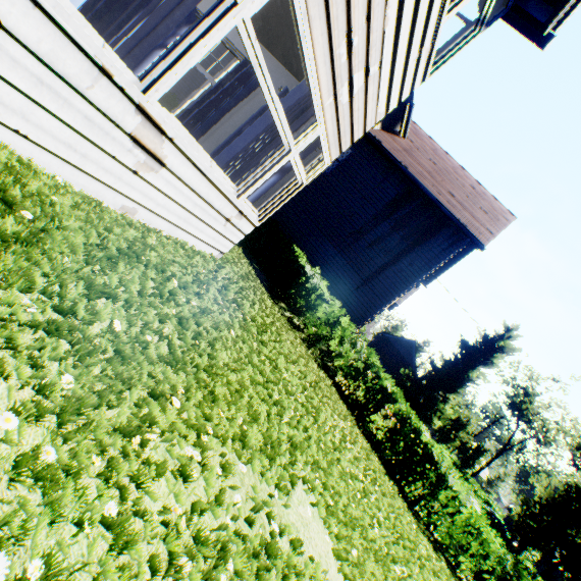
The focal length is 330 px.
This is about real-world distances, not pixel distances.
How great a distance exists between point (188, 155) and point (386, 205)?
12.1 meters

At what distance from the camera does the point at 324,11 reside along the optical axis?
3025mm

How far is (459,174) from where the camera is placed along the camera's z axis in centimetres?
1739

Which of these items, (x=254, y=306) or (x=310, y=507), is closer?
(x=310, y=507)

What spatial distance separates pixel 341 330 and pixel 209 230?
241 inches

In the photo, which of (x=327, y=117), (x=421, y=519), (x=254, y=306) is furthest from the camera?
(x=421, y=519)

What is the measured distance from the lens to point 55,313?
1.77m

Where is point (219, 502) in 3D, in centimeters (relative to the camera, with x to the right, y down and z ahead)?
(-47, 140, 212)

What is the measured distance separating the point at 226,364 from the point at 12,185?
229 centimetres

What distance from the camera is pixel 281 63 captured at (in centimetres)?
616

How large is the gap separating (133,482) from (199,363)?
4.37ft

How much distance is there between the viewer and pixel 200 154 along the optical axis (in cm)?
349

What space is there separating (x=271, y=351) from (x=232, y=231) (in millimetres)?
1998

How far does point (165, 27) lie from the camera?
2.64m

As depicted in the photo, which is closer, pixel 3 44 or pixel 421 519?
pixel 3 44

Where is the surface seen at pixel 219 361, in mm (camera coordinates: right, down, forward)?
(-739, 738, 3355)

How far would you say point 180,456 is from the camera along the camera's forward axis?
2.05 metres

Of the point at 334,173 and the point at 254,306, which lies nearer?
the point at 254,306

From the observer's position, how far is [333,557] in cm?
315

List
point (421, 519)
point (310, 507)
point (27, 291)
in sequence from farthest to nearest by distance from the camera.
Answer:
point (421, 519) > point (310, 507) > point (27, 291)

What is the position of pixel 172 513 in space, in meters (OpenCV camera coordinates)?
(-0.63, 1.19, 1.71)

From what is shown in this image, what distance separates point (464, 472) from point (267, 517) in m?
61.0

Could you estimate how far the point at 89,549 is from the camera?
1.30m
